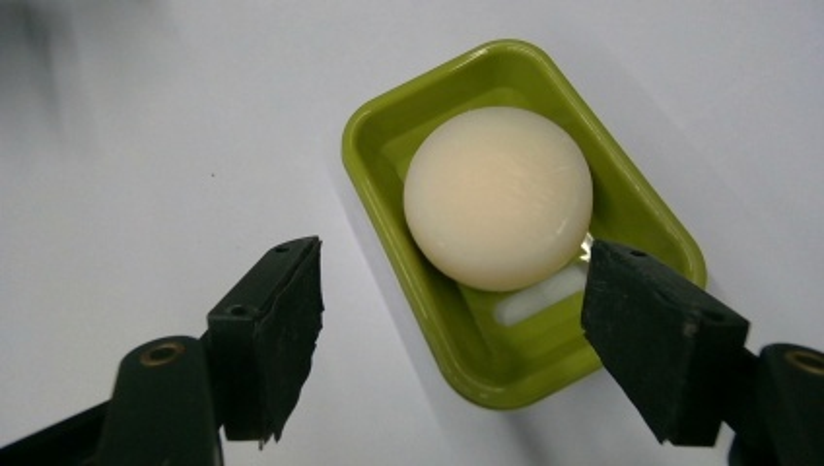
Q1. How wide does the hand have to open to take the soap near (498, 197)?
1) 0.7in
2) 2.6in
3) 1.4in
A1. 2

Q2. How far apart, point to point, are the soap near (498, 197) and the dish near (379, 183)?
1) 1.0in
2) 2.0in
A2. 2

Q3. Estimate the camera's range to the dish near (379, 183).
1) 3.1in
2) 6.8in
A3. 2

